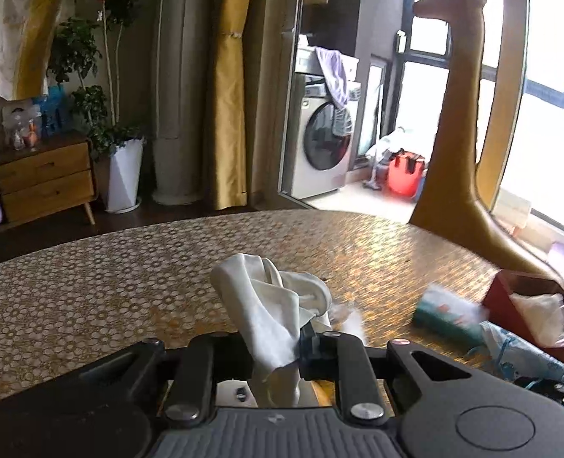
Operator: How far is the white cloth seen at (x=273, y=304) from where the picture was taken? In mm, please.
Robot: Its depth is about 117 millimetres.
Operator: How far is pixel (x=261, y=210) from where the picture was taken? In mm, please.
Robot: Its depth is about 1818 millimetres.
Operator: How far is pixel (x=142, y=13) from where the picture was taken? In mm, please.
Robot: Its depth is about 1294 millimetres.
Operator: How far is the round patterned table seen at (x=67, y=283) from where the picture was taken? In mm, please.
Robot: Its depth is about 408 millimetres.
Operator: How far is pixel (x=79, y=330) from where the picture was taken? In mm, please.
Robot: Its depth is about 336 millimetres.
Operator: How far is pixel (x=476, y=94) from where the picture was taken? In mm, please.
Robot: Its depth is about 737 millimetres.
